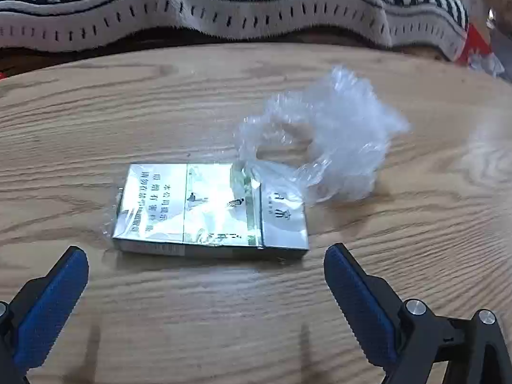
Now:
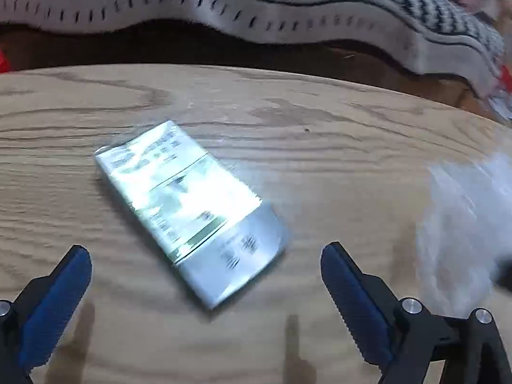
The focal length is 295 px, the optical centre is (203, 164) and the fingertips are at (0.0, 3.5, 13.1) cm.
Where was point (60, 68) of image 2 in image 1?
[71, 63]
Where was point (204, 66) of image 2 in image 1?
[195, 45]
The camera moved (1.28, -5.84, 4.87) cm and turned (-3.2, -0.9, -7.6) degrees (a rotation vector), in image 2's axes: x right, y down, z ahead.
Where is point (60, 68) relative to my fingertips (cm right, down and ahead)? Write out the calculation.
Match in image 1: (71, 63)
Lens distortion: too large to triangulate
Depth ≈ 23.7 cm
Right of the camera ≈ -13.0 cm
Down from the camera ≈ -8.8 cm
From the fingertips = (right, down, depth) - fingertips = (-13.0, -8.8, 23.7) - (0.0, 3.5, 13.1) = (-13.0, -12.3, 10.6) cm
Is that point where the fingertips would close? no
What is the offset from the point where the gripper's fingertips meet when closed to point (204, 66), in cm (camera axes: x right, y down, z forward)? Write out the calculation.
Match in image 1: (195, 45)
Lens distortion: too large to triangulate
Depth ≈ 24.6 cm
Right of the camera ≈ 0.2 cm
Down from the camera ≈ -8.6 cm
From the fingertips = (right, down, depth) - fingertips = (0.2, -8.6, 24.6) - (0.0, 3.5, 13.1) = (0.2, -12.1, 11.5) cm
Is that point where the fingertips would close? no
